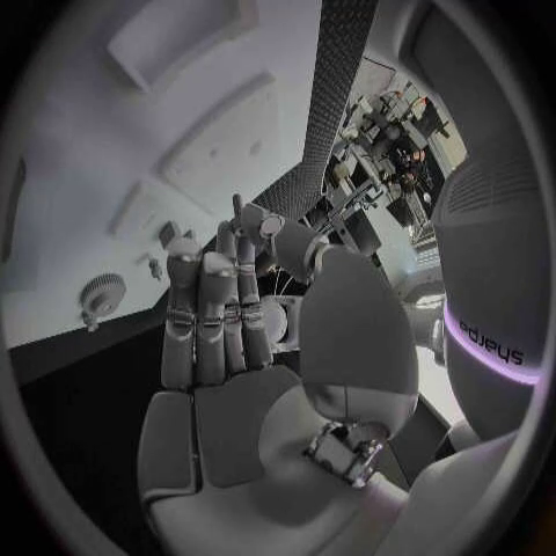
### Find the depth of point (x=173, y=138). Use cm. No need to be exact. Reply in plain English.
The estimated depth of point (x=173, y=138) from the camera is 8 cm.

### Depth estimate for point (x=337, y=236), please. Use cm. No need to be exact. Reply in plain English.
Point (x=337, y=236) sits 115 cm from the camera.

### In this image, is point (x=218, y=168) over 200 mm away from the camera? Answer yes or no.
no

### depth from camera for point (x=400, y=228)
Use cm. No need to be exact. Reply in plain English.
The distance from the camera to point (x=400, y=228) is 241 cm.

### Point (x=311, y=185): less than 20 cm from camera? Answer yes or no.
no

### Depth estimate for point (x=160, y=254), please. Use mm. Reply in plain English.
Seen from the camera, point (x=160, y=254) lies at a depth of 177 mm.

